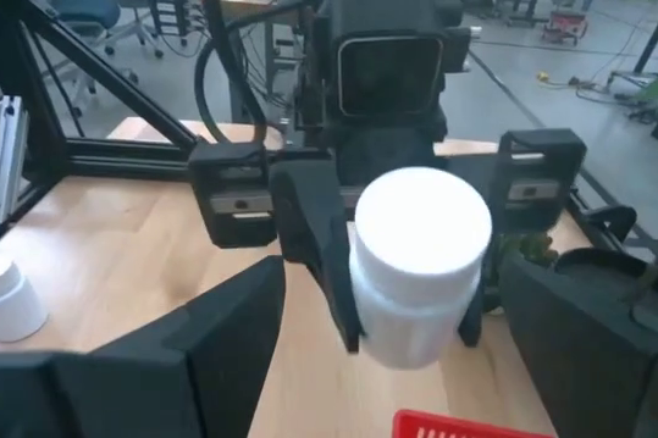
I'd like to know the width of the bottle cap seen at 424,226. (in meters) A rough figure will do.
approx. 0.03 m

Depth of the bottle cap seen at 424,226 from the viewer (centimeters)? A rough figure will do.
approx. 10 cm

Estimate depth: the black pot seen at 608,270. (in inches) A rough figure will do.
approx. 14 in

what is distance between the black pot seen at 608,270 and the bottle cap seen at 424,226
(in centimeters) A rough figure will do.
approx. 33 cm

